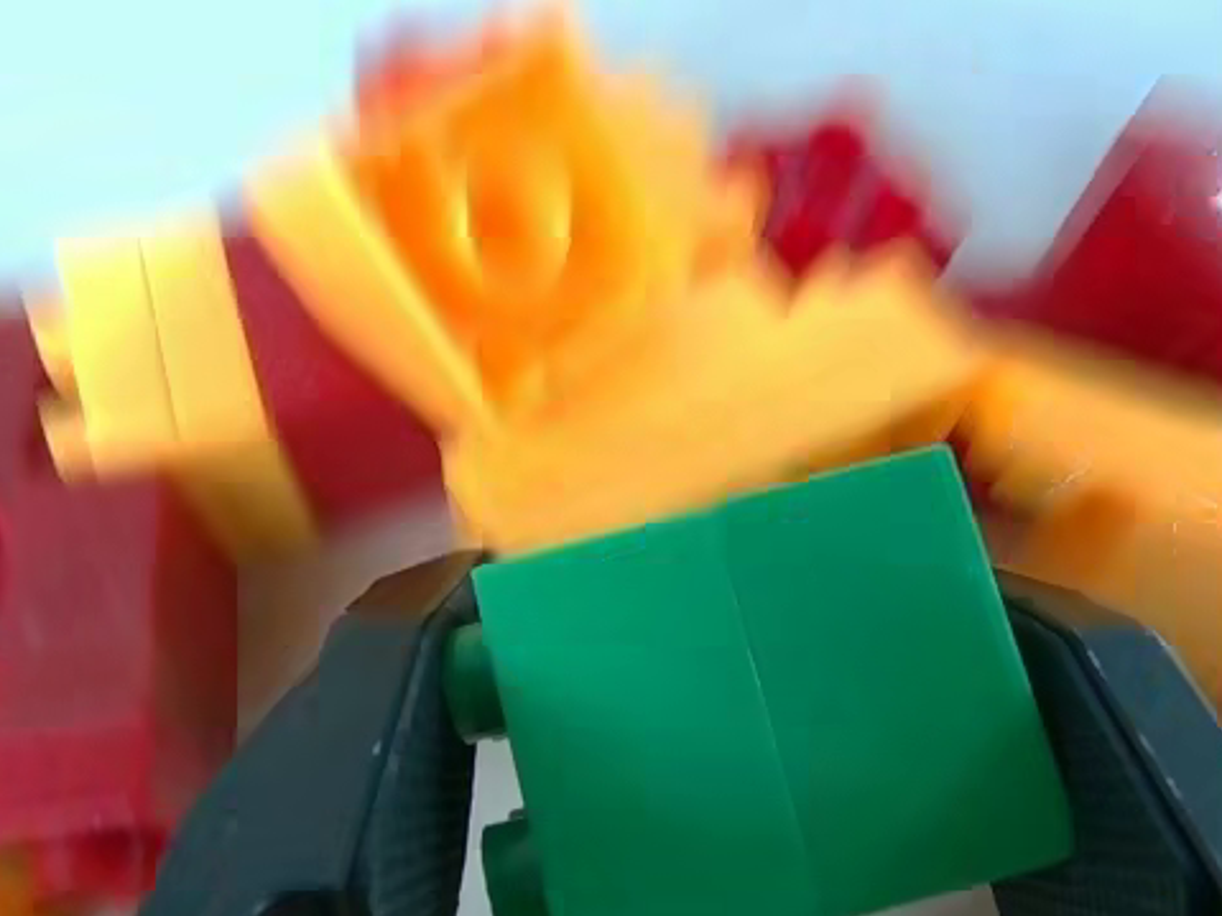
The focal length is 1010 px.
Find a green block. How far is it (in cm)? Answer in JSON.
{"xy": [766, 690], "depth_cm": 7.8}
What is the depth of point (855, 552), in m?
0.080
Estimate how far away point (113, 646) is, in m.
0.103
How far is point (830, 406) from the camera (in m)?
0.112
